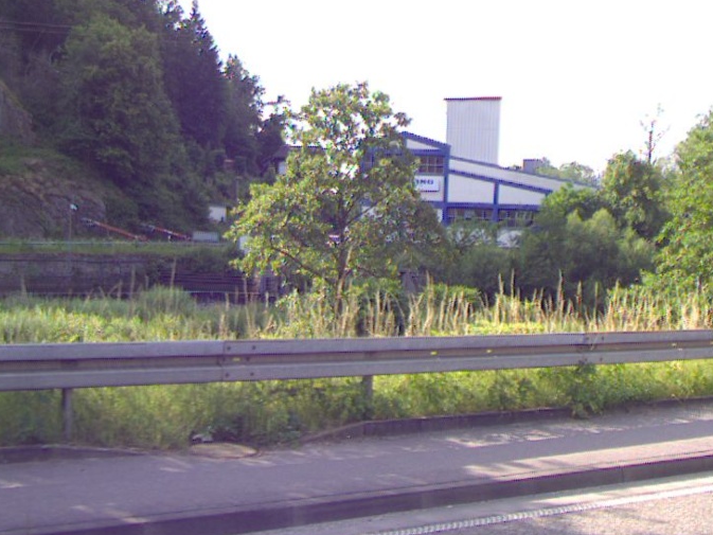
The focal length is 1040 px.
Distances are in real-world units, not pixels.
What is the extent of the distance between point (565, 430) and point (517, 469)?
5.07ft

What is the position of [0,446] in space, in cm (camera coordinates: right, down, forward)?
(-237, 114, 677)

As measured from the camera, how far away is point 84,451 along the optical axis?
23.2 feet

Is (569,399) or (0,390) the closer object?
(0,390)

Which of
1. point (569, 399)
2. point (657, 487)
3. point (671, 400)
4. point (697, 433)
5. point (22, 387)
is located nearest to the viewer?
point (22, 387)

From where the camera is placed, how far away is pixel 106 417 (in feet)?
24.7

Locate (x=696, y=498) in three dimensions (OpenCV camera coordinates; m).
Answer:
(2.32, 1.52, 7.32)

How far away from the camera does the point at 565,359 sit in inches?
401

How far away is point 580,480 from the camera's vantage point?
7.81m

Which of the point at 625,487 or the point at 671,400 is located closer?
the point at 625,487

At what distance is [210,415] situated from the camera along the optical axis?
8.27 meters

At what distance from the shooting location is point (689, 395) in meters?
11.0

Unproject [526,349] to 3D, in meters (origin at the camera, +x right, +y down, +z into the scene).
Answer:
(1.56, 0.74, 9.86)

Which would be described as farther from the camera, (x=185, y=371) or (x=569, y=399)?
(x=569, y=399)

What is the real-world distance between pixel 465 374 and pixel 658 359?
8.99ft

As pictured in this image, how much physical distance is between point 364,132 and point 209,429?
2265 centimetres

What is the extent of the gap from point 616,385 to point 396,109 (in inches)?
837

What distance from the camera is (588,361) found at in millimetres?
10374

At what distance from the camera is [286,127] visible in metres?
31.7

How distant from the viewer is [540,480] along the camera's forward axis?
7.67 metres

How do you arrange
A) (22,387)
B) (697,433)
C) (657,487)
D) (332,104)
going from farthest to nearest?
(332,104), (697,433), (657,487), (22,387)

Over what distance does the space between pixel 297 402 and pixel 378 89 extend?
23413mm

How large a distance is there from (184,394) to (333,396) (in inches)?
48.0
